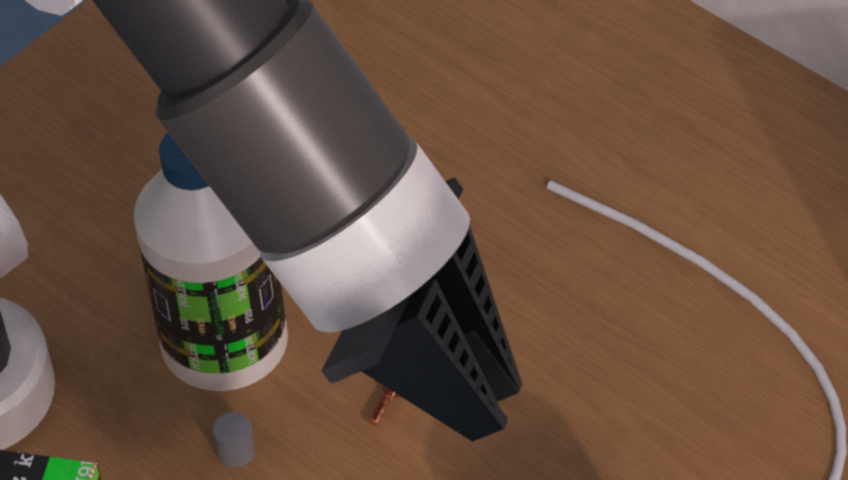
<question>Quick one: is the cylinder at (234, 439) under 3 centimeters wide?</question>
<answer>yes</answer>
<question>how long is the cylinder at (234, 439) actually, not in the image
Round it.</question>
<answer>3 centimeters</answer>
